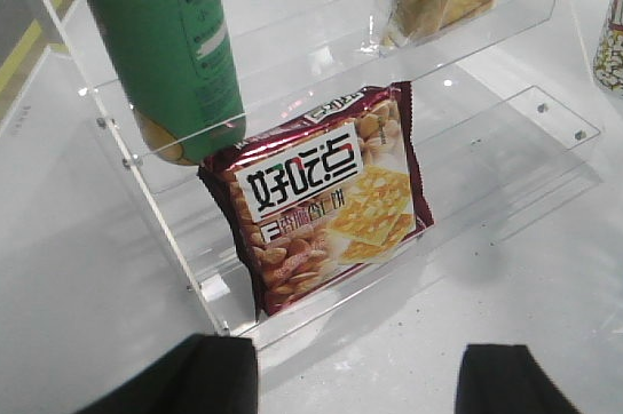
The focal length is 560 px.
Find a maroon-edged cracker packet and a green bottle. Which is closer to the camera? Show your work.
Maroon-edged cracker packet: pixel (318, 197), depth ≈ 35.0 cm
Green bottle: pixel (168, 46), depth ≈ 28.9 cm
Comparison: 28.9 < 35.0
Closer to the camera: green bottle
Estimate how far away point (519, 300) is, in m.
0.409
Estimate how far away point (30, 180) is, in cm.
48.6
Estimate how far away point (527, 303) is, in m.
0.407
